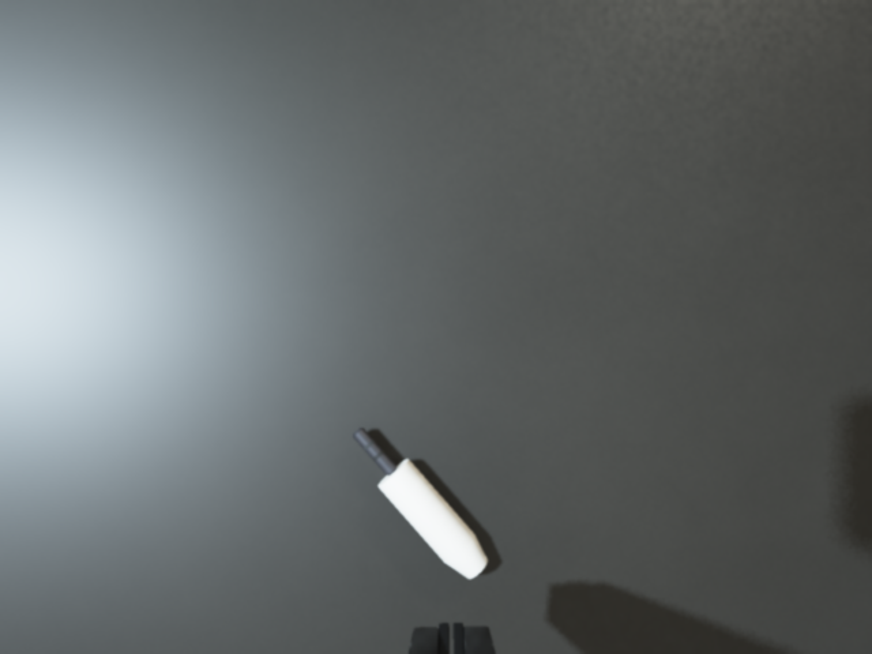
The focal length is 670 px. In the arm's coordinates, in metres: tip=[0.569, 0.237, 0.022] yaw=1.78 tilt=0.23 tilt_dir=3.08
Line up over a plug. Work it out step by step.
Plug: at (425, 510)
Where the gripper would land: (437, 567)
Error right in the image ≈ -0.004 m
Error up in the image ≈ 0.017 m
Image right, in the arm's axes = (cos(yaw), sin(yaw)) = (cos(1.78), sin(1.78)) = (-0.208, 0.978)
Image up, in the arm's axes = (-sin(yaw), cos(yaw)) = (-0.978, -0.208)
Move = error right · image right + error up · image up = -0.004 · (-0.208, 0.978) + 0.017 · (-0.978, -0.208) = (-0.016, -0.007) m
Goal = tip + move = (0.569, 0.237) + (-0.016, -0.007) = (0.553, 0.230) m
Distance to move = √((-0.016)² + (-0.007)²) = 0.017 m
Lined up before the move (within 0.02 m)? 0.017 < 0.02, so yes
